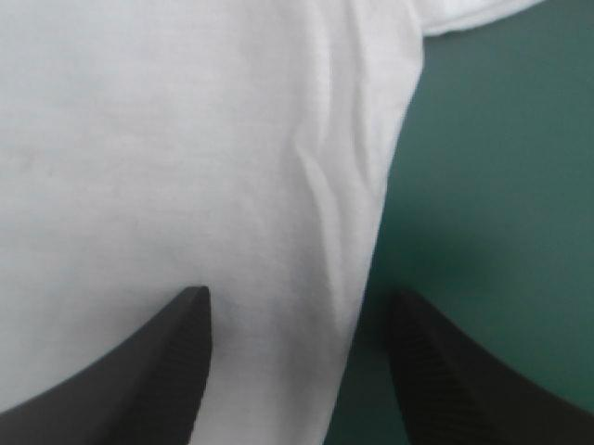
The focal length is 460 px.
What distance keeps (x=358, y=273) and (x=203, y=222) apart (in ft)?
0.140

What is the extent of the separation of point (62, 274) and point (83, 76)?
0.053 metres

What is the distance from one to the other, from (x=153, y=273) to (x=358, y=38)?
0.263ft

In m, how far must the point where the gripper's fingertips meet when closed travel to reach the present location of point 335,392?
0.023

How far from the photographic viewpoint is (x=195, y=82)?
0.114 m

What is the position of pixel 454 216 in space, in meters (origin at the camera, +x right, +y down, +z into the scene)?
(0.041, 0.004, 0.118)

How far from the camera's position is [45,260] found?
124 millimetres

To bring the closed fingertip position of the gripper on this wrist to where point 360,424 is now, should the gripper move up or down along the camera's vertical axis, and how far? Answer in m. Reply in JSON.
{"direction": "down", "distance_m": 0.031}

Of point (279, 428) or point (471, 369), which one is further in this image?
point (279, 428)

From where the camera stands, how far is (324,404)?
128 mm

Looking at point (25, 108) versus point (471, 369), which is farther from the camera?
point (25, 108)

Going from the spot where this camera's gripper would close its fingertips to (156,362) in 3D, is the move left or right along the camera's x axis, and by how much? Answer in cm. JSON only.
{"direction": "left", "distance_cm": 2.6}

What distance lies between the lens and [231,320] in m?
0.126

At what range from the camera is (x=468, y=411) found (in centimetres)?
7.3

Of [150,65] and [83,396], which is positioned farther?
[150,65]

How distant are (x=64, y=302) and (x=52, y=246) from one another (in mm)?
16

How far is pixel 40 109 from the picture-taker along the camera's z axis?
116 millimetres

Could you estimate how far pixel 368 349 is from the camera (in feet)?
0.414

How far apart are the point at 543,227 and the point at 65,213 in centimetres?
12.3

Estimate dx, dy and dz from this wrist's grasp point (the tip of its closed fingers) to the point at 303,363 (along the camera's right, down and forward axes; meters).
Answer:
(0.001, 0.012, 0.003)

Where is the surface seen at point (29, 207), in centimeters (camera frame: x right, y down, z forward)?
(-7.0, 0.2, 12.1)

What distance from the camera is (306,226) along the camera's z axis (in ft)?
0.385

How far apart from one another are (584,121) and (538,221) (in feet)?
0.086

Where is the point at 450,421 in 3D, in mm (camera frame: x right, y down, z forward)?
(27, 39, 81)

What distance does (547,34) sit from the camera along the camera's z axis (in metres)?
0.108
